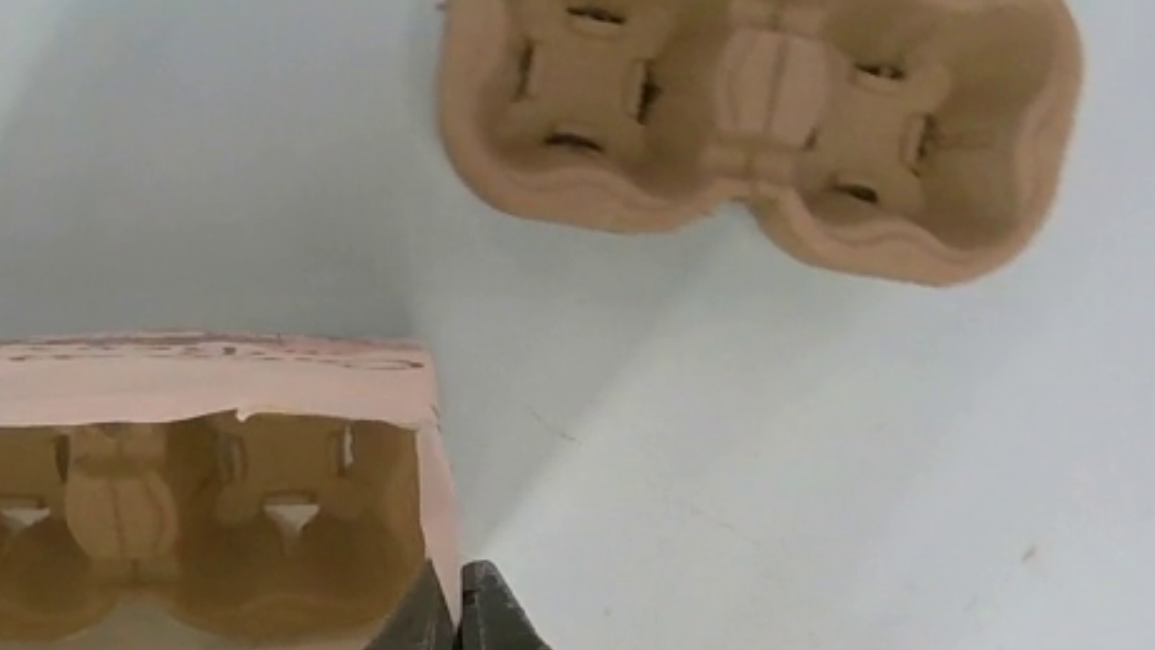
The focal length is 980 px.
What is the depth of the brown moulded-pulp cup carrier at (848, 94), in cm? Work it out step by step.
Actual size ≈ 21.3 cm
Endpoints: (445, 25), (1068, 132)
Size in pixels = sqrt((1068 - 445)^2 + (132 - 25)^2) = 632 px
Distance = focal length * actual size / size in pixels = 980 * 21.3 / 632 = 33.0 cm
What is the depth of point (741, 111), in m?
0.316
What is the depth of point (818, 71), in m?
0.317
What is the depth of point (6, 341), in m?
0.367
